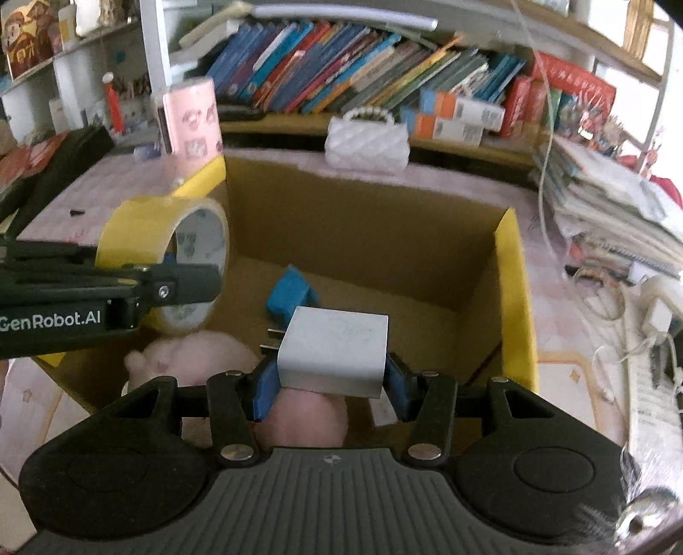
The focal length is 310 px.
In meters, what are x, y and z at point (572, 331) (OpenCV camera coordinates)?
(0.257, 0.050, 0.263)

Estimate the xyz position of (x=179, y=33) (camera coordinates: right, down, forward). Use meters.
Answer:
(-0.296, -0.498, 0.433)

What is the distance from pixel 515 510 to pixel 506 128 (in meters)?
0.609

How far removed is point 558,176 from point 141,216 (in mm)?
448

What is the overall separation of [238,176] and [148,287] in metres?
0.166

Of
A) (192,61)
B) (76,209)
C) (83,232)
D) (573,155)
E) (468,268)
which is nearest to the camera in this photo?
(468,268)

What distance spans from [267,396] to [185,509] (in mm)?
65

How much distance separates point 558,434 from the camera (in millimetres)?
51

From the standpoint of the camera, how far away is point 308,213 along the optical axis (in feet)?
0.813

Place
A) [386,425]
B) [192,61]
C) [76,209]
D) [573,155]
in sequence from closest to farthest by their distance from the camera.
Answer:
[386,425] → [573,155] → [76,209] → [192,61]

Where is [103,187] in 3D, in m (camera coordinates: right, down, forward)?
(-0.411, -0.176, 0.458)

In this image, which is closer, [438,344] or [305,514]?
[305,514]

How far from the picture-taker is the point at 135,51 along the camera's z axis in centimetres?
61.6

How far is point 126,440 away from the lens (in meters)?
0.052

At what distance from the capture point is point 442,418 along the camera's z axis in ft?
0.221

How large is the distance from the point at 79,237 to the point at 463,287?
19.53 inches

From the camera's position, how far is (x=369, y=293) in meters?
0.285

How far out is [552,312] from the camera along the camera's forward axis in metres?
0.280

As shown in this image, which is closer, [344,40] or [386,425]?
[386,425]

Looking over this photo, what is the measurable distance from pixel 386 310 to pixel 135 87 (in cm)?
83.7

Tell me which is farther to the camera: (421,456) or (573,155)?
(573,155)

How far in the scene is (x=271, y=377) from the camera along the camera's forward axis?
0.108 meters

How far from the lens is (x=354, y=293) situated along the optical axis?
286 millimetres
